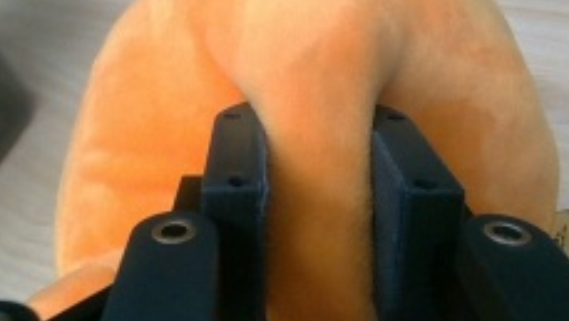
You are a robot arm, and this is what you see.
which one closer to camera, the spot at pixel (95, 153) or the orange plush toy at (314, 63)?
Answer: Comparing the spot at pixel (95, 153) and the orange plush toy at (314, 63), the smaller distance from the camera belongs to the orange plush toy at (314, 63).
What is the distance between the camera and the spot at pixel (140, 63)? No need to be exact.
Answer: The spot at pixel (140, 63) sits 0.12 m from the camera.
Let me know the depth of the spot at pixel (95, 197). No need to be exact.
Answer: Seen from the camera, the spot at pixel (95, 197) lies at a depth of 0.12 m.
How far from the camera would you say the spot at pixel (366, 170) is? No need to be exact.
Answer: The distance from the camera to the spot at pixel (366, 170) is 0.09 m.
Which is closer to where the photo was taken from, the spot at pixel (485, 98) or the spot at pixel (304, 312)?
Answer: In this photo, of the spot at pixel (485, 98) and the spot at pixel (304, 312), the one closer to the camera is the spot at pixel (304, 312).
